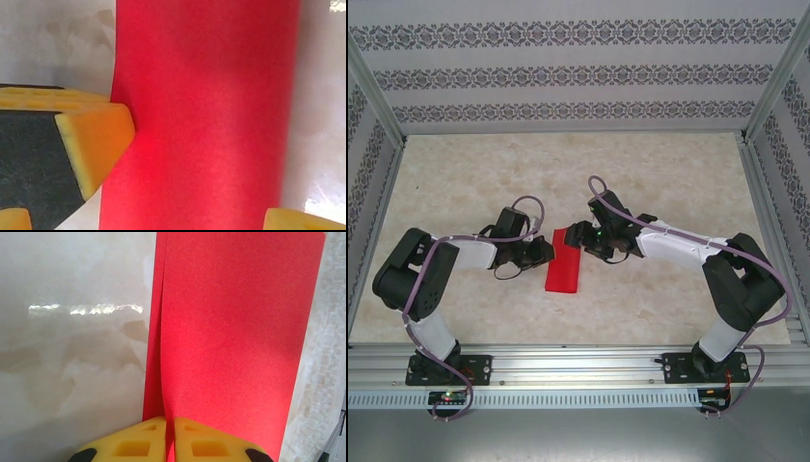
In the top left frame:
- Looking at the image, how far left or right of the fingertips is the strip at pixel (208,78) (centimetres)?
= right 1.9
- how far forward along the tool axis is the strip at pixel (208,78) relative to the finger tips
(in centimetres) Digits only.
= 4.7
